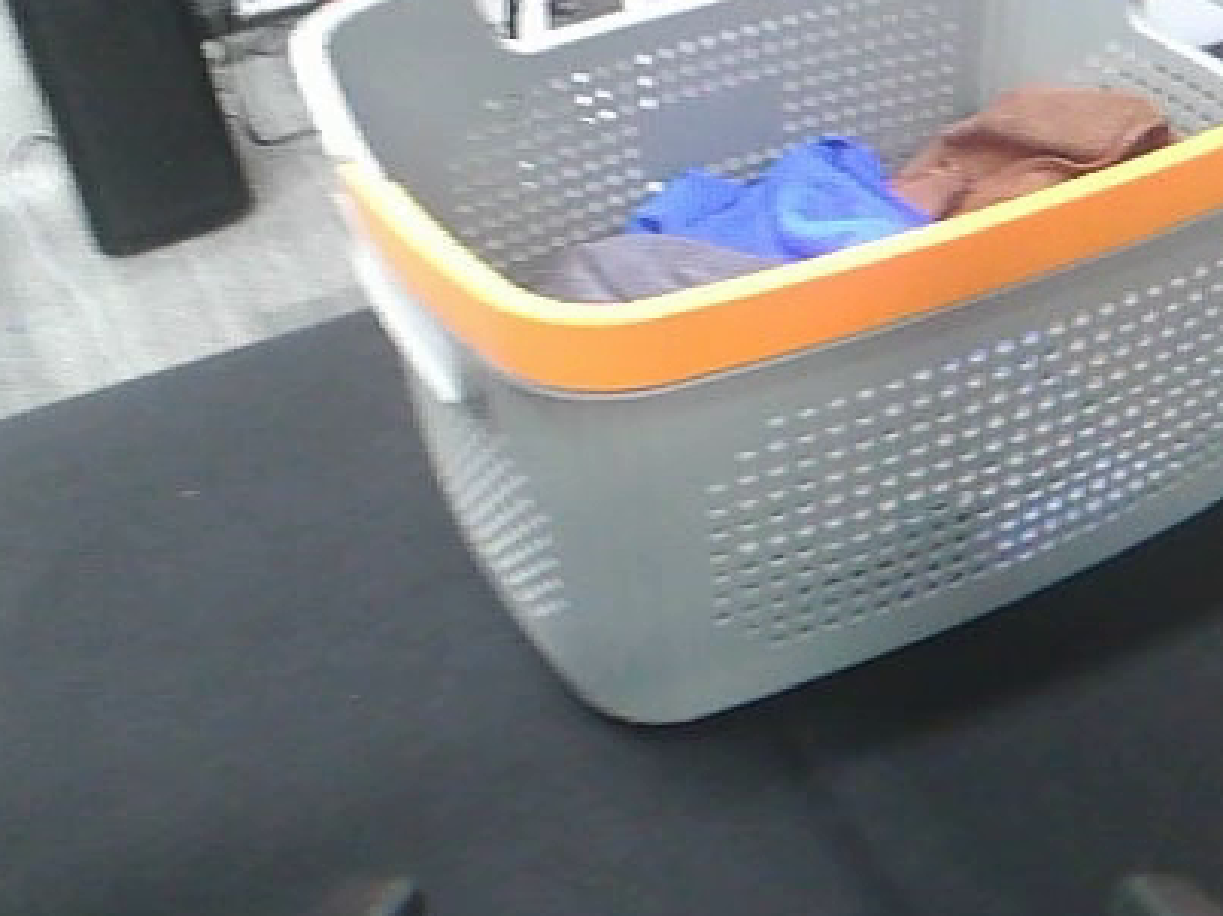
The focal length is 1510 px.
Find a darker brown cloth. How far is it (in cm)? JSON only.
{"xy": [1039, 138], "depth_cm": 60.8}
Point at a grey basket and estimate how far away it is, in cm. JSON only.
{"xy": [708, 541], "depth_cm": 45.8}
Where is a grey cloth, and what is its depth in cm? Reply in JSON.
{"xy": [641, 265], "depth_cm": 57.6}
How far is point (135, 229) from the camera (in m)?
1.932
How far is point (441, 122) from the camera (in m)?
0.566
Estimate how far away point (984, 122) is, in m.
0.616
